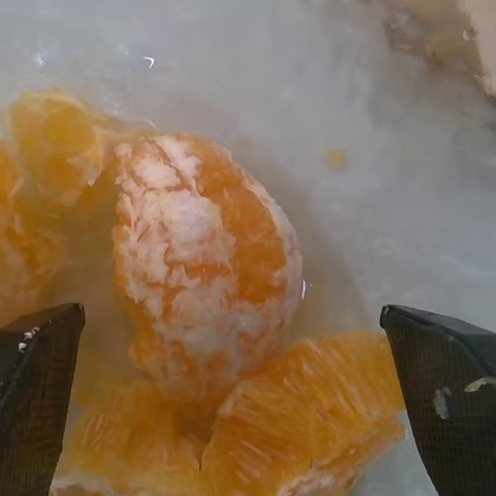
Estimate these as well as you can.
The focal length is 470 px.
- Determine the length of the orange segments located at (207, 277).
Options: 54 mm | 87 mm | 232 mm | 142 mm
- 54 mm
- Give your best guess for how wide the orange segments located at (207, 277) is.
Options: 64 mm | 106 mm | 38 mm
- 38 mm
